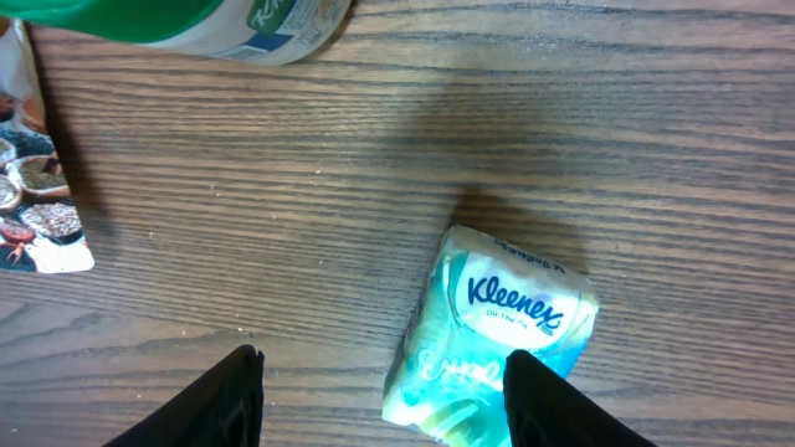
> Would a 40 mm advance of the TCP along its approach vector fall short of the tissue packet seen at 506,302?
no
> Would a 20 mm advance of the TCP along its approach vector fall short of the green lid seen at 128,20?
no
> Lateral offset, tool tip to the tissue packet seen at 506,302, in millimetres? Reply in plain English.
The horizontal offset in the image from the tool tip to the tissue packet seen at 506,302 is 34 mm right.
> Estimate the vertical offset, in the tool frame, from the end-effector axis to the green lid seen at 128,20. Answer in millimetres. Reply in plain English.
The up/down offset of the green lid seen at 128,20 from the tool axis, in the gripper's own frame, is 74 mm up.
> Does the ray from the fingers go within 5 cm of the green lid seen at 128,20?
no
